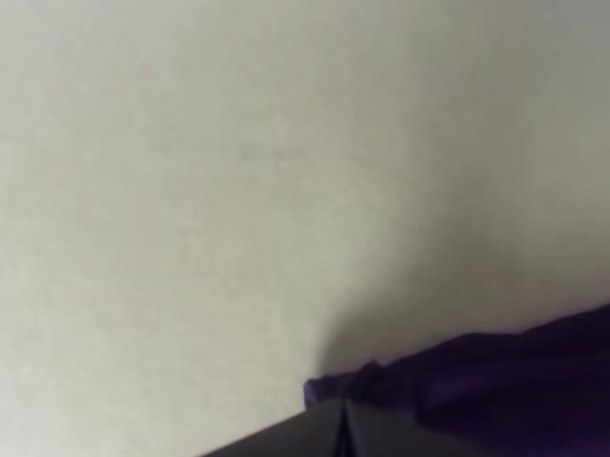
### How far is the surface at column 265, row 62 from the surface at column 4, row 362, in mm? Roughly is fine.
156

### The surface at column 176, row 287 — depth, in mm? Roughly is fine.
161

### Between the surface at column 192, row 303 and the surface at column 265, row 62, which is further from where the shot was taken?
surface at column 265, row 62

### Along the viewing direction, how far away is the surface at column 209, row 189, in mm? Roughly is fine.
173

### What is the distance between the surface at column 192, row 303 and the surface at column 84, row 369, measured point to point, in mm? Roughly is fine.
46

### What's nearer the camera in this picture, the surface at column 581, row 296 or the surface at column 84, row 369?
surface at column 84, row 369

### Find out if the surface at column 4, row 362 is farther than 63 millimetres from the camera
Yes.

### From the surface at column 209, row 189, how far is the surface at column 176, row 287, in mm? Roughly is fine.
38

